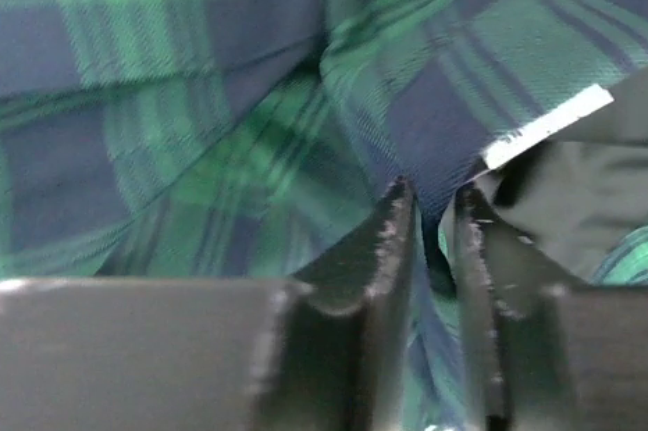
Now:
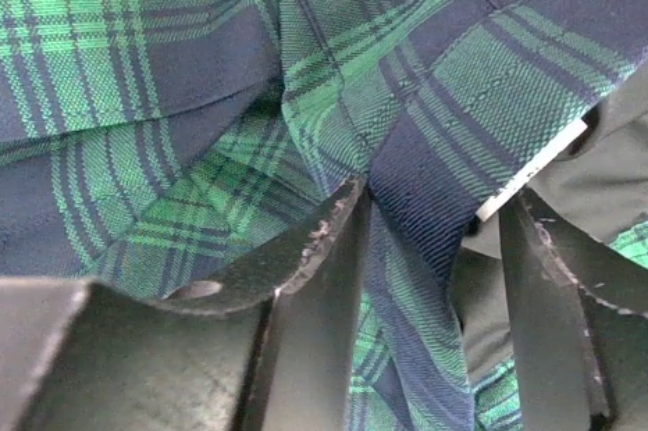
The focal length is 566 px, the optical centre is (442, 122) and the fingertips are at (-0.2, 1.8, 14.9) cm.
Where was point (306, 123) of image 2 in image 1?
[344, 73]
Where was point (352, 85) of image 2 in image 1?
[391, 43]
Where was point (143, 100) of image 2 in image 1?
[196, 52]
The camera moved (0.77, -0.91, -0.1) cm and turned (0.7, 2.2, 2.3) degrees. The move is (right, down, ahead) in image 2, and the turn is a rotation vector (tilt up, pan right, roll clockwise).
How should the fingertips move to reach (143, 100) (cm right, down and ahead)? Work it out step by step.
Same point in image 1: (196, 52)
Lens distortion: small
Corrected for the turn = (196, 52) rotated by (-0.7, -2.2, -2.3) degrees = (168, 68)
Disparity in y = 68 - 100 = -32 px
Pixels from centre = 68 - 122 = -54 px
Depth = (focal length × move down - pixels from centre × move ahead) / disparity = (566 × (-0.91) - (-54) × (-0.1)) / (-32) = (-515.06 - 5.4) / (-32) = -520.46 / (-32) = 16.3 cm
Right of the camera = (x - centre x) × depth / focal length = (143 - 442) × 16.3 / 566 = -8.6 cm
Down from the camera = (y - centre y) × depth / focal length = (100 - 122) × 16.3 / 566 = -0.6 cm
From the fingertips = (right, down, depth) - fingertips = (-8.6, -0.6, 16.3) - (-0.2, 1.8, 14.9) = (-8.4, -2.4, 1.4) cm
Between the fingers? no
